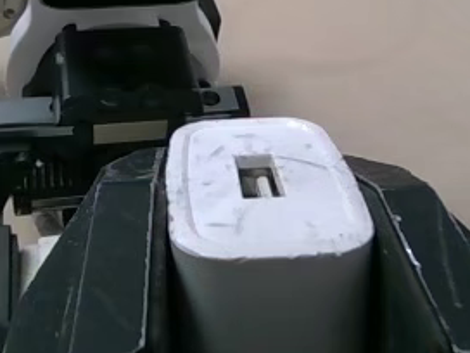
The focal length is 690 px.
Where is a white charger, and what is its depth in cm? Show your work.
Pixel: (258, 274)
Endpoints: (183, 307), (368, 301)
Size in the image = √((368 − 183)² + (307 − 301)²) = 185 px
True size ≈ 1.9 cm
Distance = focal length × true size / size in the image = 690 × 1.9 / 185 = 7.1 cm
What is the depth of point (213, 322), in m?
0.068
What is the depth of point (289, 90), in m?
0.315
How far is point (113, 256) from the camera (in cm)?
6.8
